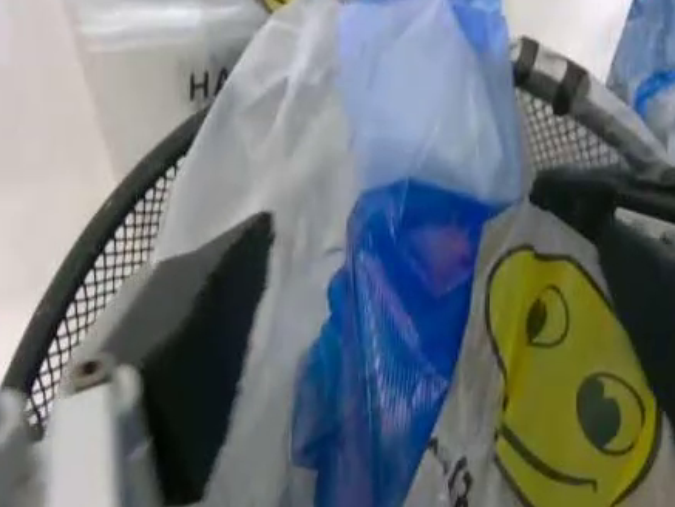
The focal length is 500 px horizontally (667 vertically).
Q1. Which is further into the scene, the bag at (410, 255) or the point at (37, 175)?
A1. The point at (37, 175).

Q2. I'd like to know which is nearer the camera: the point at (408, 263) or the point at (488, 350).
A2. The point at (408, 263).

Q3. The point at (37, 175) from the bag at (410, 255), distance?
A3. 0.349 m.

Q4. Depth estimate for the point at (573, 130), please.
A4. 0.181 m.

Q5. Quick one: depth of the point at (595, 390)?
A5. 0.165 m.

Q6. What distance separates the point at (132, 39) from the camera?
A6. 0.322 m.

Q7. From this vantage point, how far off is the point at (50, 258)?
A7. 0.426 m.

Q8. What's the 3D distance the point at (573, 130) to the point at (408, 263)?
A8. 0.094 m.

